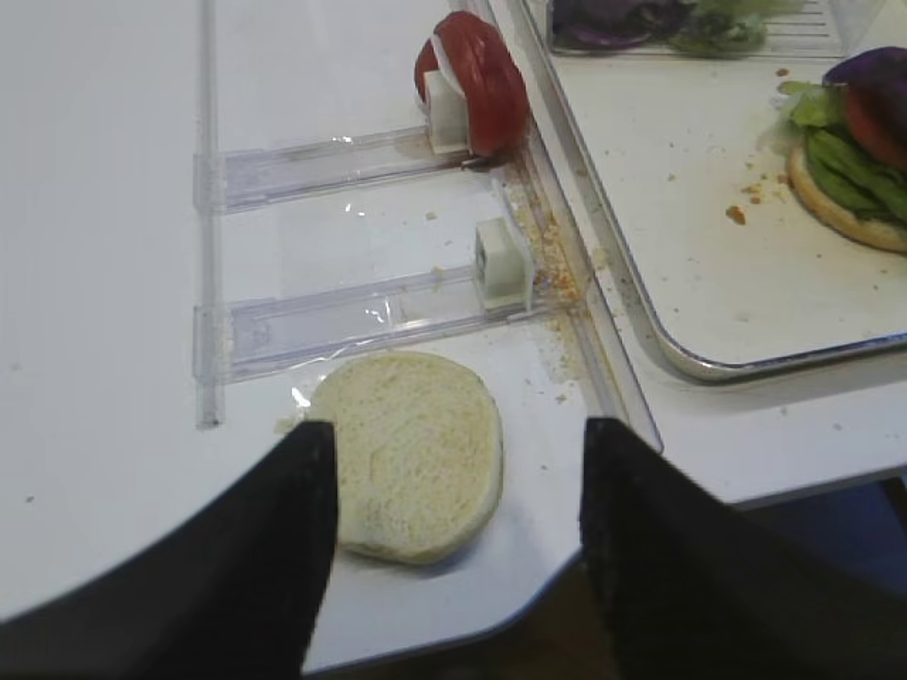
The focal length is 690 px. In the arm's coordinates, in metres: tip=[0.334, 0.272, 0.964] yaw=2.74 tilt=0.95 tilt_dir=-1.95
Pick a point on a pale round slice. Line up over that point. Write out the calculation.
Pale round slice: at (414, 417)
Going straight down, the gripper lands at: (466, 624)
Gap right in the picture ≈ -0.019 m
Gap up in the picture ≈ 0.076 m
Picture right, in the arm's axes = (cos(yaw), sin(yaw)) = (cos(2.74), sin(2.74)) = (-0.920, 0.391)
Picture up, in the arm's axes = (-sin(yaw), cos(yaw)) = (-0.391, -0.920)
Move = gap right × picture right + gap up × picture up = -0.019 × (-0.920, 0.391) + 0.076 × (-0.391, -0.920) = (-0.012, -0.077) m
Target = tip + move = (0.334, 0.272) + (-0.012, -0.077) = (0.322, 0.195) m
Length of the move = √((-0.012)² + (-0.077)²) = 0.078 m
Already lined up (within 0.02 m)? 0.078 ≥ 0.02, so no
